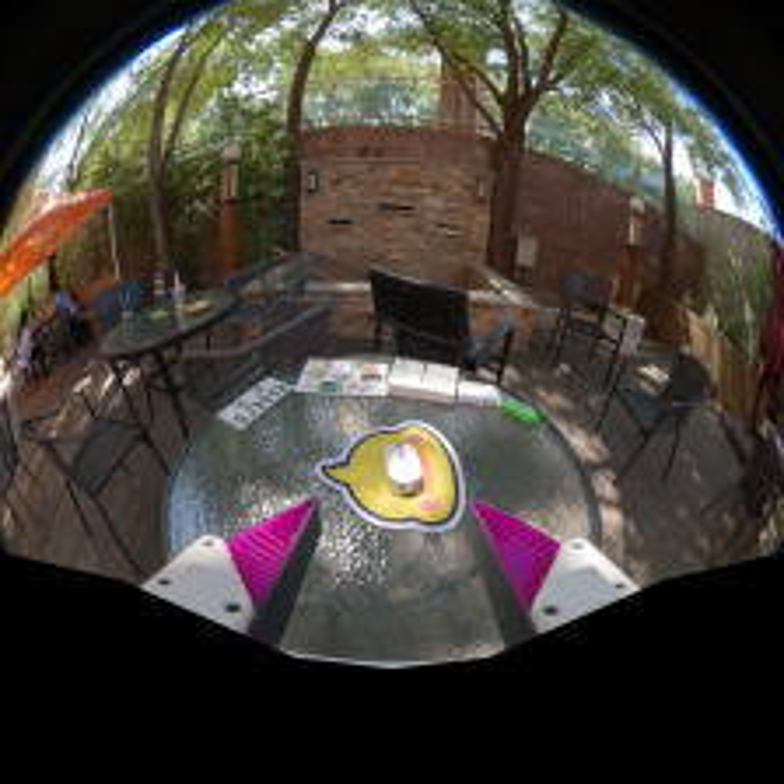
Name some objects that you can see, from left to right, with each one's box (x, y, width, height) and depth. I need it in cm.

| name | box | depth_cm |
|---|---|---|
| round glass table | [98, 290, 140, 148] | 100.0 |
| round glass table | [161, 392, 441, 273] | 32.3 |
| black metal chair | [182, 298, 150, 112] | 93.5 |
| lamp post | [220, 144, 22, 132] | 226.0 |
| black metal chair | [224, 252, 88, 94] | 228.1 |
| yellow mouse pad | [315, 420, 151, 112] | 49.0 |
| black metal chair | [371, 266, 143, 119] | 118.9 |
| white computer mouse | [385, 444, 39, 50] | 46.9 |
| open book | [388, 357, 70, 49] | 69.4 |
| green bottle | [500, 396, 39, 28] | 64.6 |
| black metal chair | [550, 270, 73, 115] | 237.3 |

